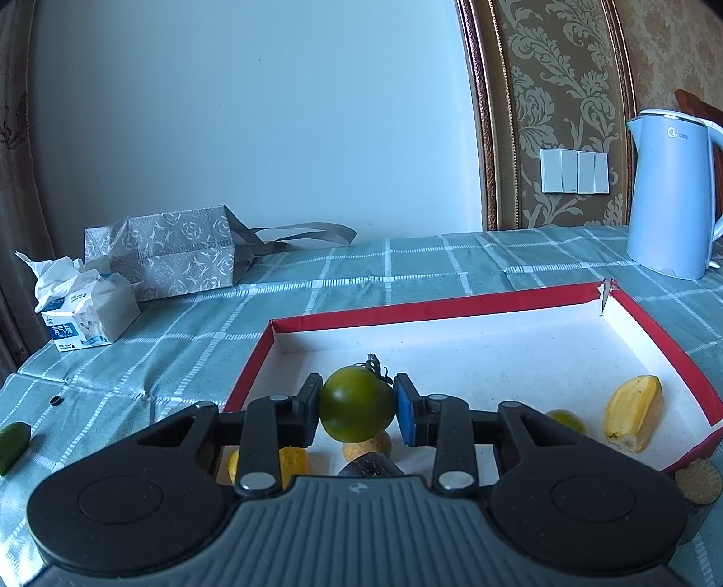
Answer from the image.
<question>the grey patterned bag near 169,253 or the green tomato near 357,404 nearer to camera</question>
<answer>The green tomato</answer>
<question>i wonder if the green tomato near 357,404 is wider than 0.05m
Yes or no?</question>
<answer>No</answer>
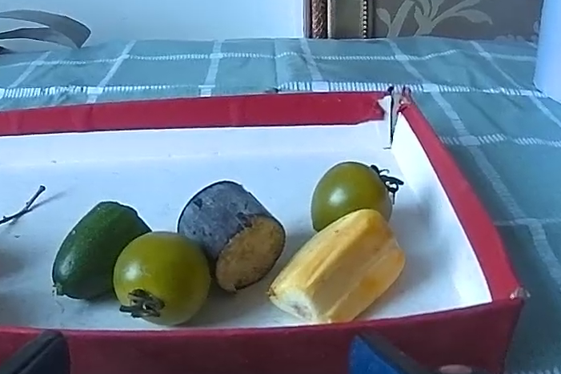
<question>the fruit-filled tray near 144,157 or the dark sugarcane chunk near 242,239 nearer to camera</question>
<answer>The dark sugarcane chunk</answer>
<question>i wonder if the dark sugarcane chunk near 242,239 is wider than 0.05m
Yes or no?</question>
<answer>No</answer>
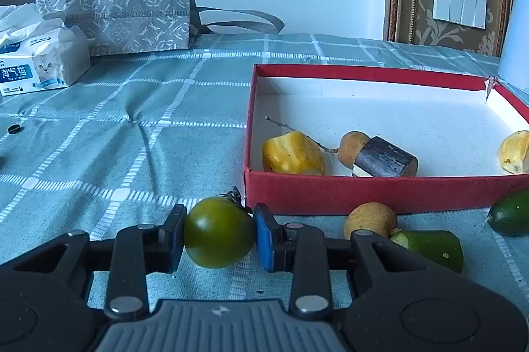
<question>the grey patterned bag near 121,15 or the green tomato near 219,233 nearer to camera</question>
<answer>The green tomato</answer>
